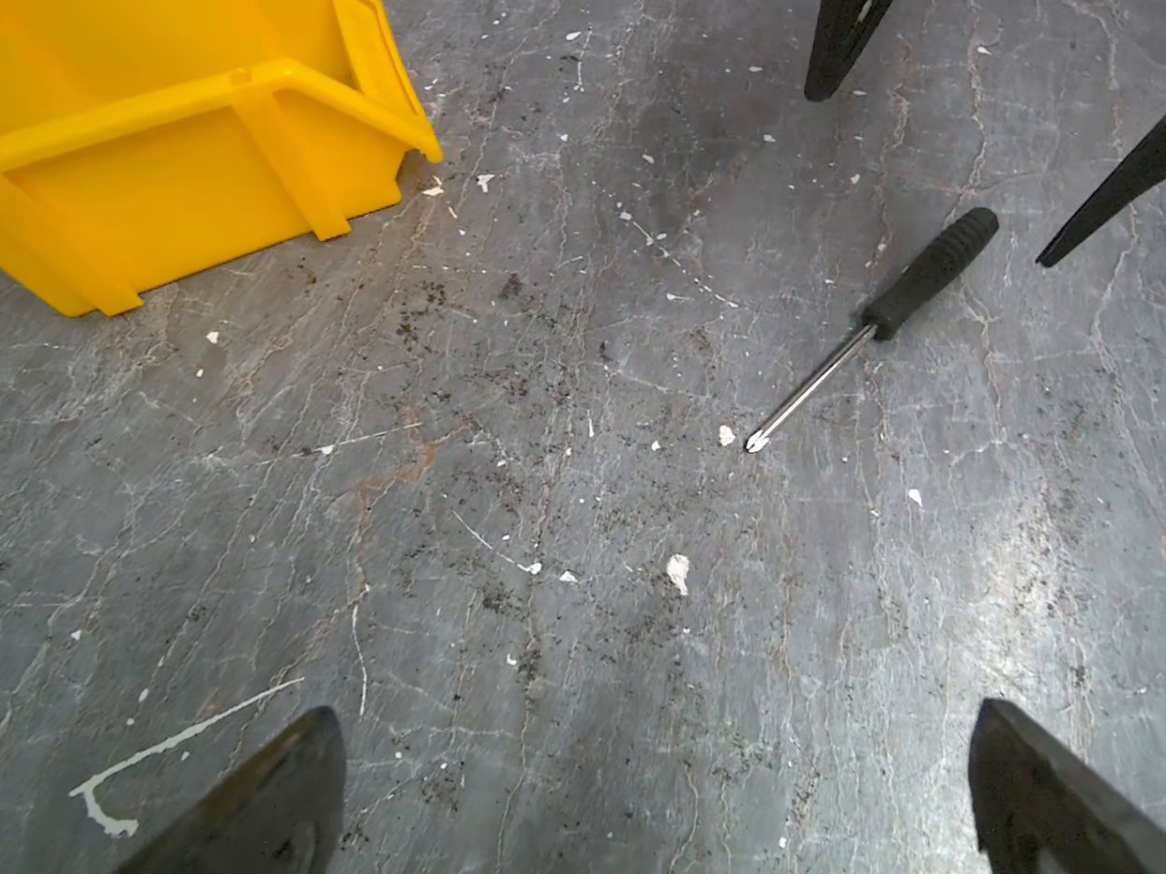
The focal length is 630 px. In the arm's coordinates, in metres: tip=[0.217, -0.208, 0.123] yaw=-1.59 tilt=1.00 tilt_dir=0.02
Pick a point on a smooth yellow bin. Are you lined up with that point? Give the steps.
Smooth yellow bin: at (143, 102)
Going straight down, the gripper lands at: (675, 779)
Offset right in the image ≈ -0.180 m
Offset up in the image ≈ 0.195 m
Image right, in the arm's axes = (cos(yaw), sin(yaw)) = (cos(-1.59), sin(-1.59)) = (-0.019, -1.000)
Image up, in the arm's axes = (-sin(yaw), cos(yaw)) = (1.000, -0.019)
Move = offset right × image right + offset up × image up = -0.180 × (-0.019, -1.000) + 0.195 × (1.000, -0.019) = (0.198, 0.176) m
New position = tip + move = (0.217, -0.208) + (0.198, 0.176) = (0.415, -0.032) m
Distance to move = √(0.198² + 0.176²) = 0.265 m
Lined up (within 0.02 m)? 0.265 ≥ 0.02, so no
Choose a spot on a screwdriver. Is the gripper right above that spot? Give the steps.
Screwdriver: at (962, 239)
Going straight down, the gripper lands at: (675, 779)
Offset right in the image ≈ 0.130 m
Offset up in the image ≈ 0.190 m
Image right, in the arm's axes = (cos(yaw), sin(yaw)) = (cos(-1.59), sin(-1.59)) = (-0.019, -1.000)
Image up, in the arm's axes = (-sin(yaw), cos(yaw)) = (1.000, -0.019)
Move = offset right × image right + offset up × image up = 0.130 × (-0.019, -1.000) + 0.190 × (1.000, -0.019) = (0.188, -0.134) m
New position = tip + move = (0.217, -0.208) + (0.188, -0.134) = (0.405, -0.342) m
Distance to move = √(0.188² + (-0.134)²) = 0.231 m
Lined up (within 0.02 m)? 0.231 ≥ 0.02, so no
